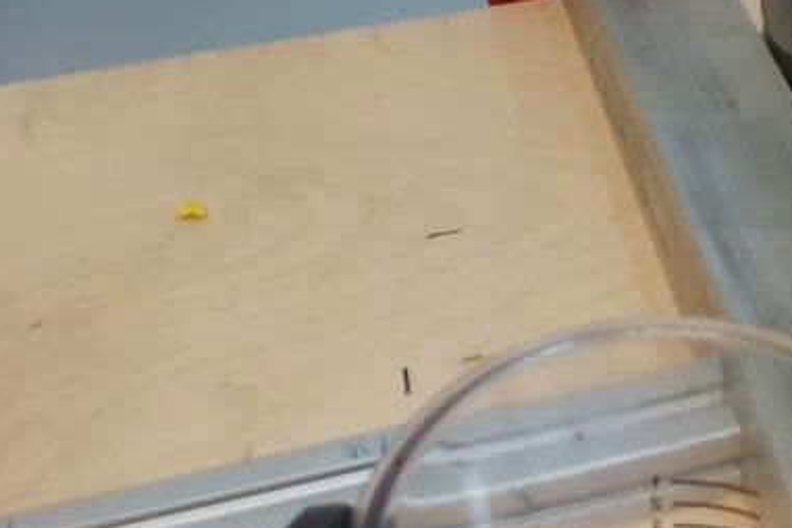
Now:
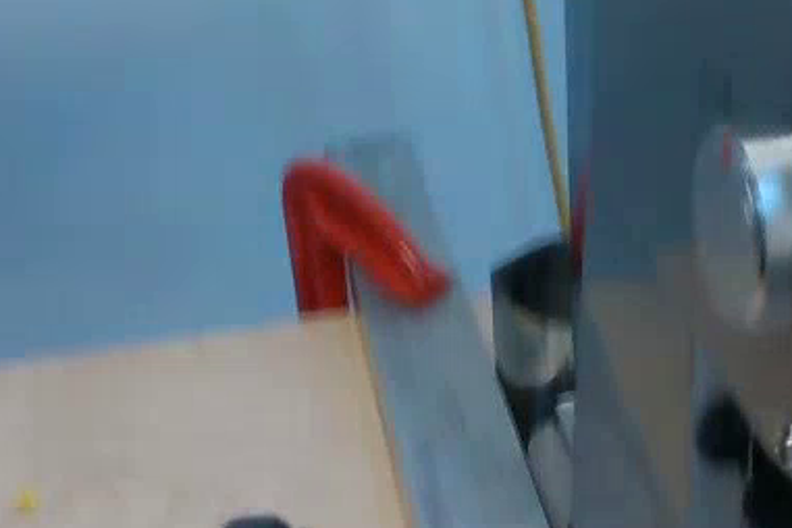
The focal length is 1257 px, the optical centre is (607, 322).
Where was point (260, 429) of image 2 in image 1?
[461, 130]
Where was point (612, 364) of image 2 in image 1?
out of view
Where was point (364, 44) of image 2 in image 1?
out of view
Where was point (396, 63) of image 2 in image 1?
out of view
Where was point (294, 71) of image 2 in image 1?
out of view
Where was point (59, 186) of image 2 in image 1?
out of view
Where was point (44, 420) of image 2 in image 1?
[204, 121]
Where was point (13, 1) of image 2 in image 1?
out of view
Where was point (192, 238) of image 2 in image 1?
out of view
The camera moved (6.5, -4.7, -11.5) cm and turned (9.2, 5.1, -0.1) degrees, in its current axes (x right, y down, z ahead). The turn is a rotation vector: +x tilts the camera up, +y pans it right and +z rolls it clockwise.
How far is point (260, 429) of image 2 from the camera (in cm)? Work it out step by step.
In image 1: (461, 130)
Lens distortion: small
With the camera's turn undone = (461, 130) rotated by (-9.2, -5.1, 0.1) degrees = (348, 332)
Shift in y = 332 − 429 = -97 px
Pixels from centre = 332 − 322 = 10 px
Depth = (focal length × move down − pixels from centre × move ahead) ÷ shift = (1257 × (-4.7) − 10 × (-11.5)) ÷ (-97) = (-5907.9 − (-115)) ÷ (-97) = -5792.9 ÷ (-97) = 59.7 cm
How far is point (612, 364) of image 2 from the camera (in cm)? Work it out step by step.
In image 1: out of view, so can't triangulate
Estimated depth ≈ 39.7 cm
